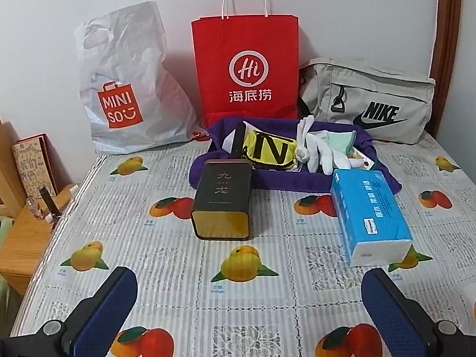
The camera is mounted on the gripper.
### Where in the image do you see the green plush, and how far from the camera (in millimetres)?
This image doesn't seem to have a green plush in it.

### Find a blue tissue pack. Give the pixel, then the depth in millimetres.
<370, 222>, 336 mm

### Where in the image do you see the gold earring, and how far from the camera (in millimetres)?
I can't answer that: there isn't a gold earring in the photo.

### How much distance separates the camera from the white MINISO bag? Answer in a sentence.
From the lens, the white MINISO bag is about 455 mm away.

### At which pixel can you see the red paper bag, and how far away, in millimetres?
<247, 63>, 541 mm

